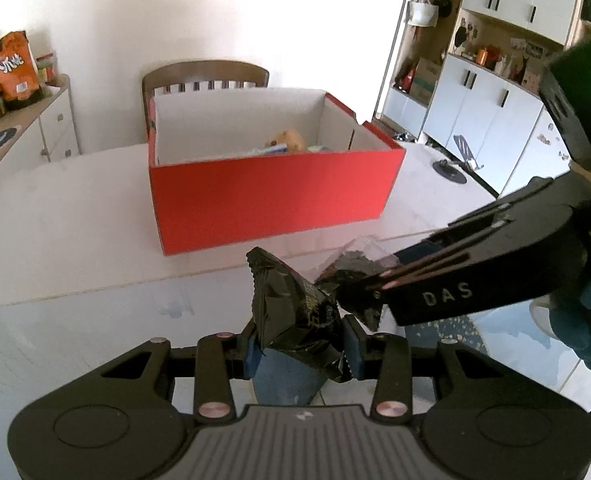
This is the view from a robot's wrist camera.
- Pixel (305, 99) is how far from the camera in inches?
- 17.9 inches.
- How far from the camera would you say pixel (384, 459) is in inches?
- 1.7 inches.
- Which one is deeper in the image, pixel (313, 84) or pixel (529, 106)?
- Pixel (529, 106).
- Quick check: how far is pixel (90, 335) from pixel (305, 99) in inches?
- 17.4 inches.
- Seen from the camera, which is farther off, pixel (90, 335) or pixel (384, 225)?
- Pixel (384, 225).
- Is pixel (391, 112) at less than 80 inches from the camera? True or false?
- False.
